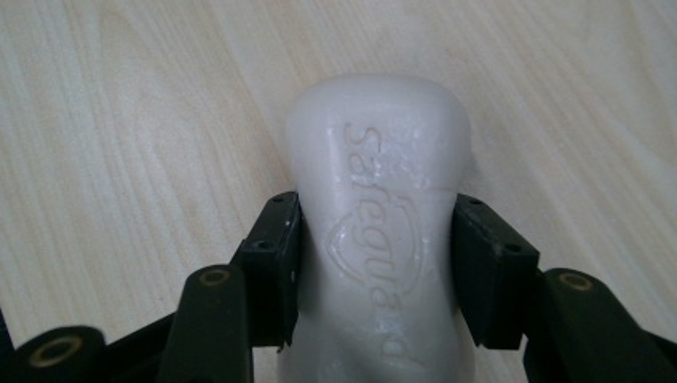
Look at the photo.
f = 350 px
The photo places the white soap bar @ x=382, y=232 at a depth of 0.071 meters.
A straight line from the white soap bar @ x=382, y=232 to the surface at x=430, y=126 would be 0.025 meters long.
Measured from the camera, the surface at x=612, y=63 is 0.136 meters away.
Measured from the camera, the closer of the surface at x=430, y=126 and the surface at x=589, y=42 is the surface at x=430, y=126.
